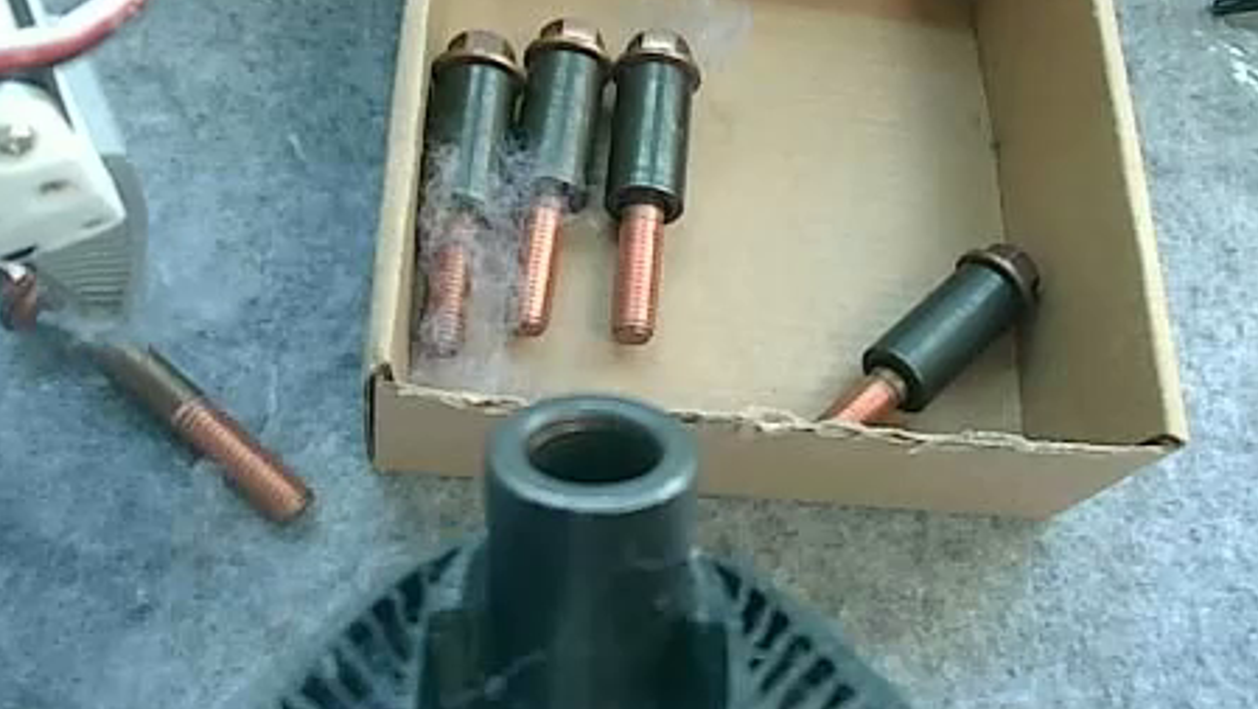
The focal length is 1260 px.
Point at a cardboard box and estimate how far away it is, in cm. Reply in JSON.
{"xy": [920, 102], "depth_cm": 32.4}
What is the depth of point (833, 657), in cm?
10.8
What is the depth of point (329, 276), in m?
0.271
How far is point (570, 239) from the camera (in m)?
0.285
